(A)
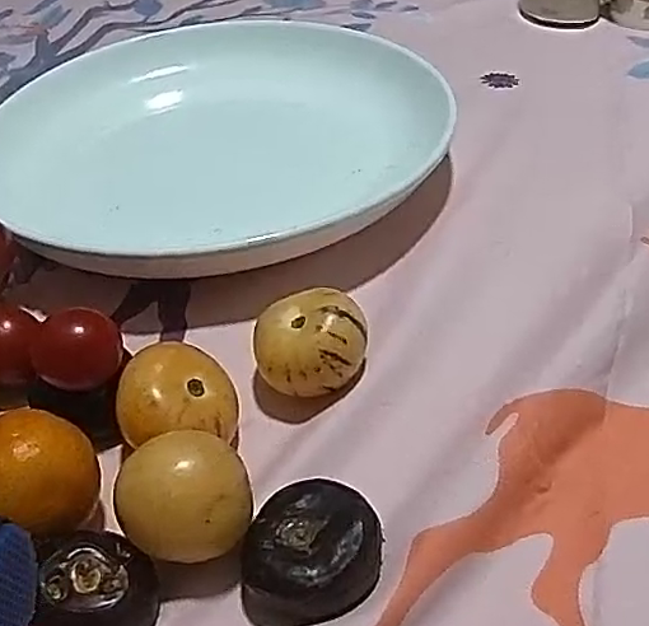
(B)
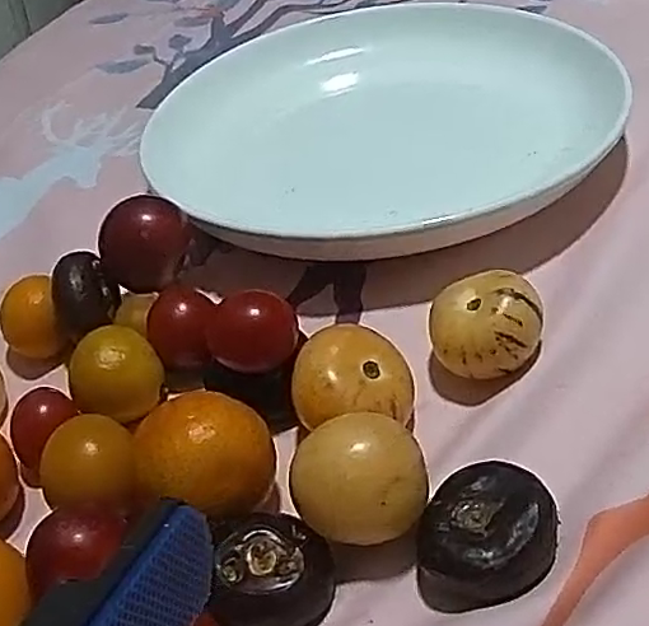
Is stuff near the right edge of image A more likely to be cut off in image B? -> Yes
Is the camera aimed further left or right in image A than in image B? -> Right
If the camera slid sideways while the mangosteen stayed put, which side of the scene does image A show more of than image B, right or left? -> Right
